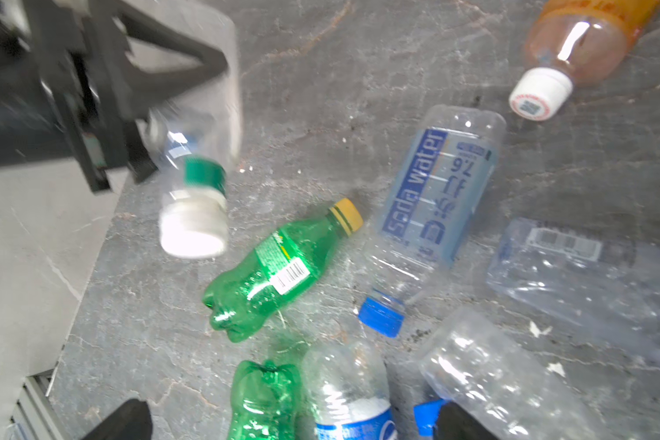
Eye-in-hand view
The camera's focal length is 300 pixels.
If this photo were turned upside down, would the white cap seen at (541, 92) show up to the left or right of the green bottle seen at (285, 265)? Left
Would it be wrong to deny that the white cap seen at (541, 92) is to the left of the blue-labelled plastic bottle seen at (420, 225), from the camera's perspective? No
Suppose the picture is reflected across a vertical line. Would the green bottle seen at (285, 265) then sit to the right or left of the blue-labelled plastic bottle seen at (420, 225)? Right
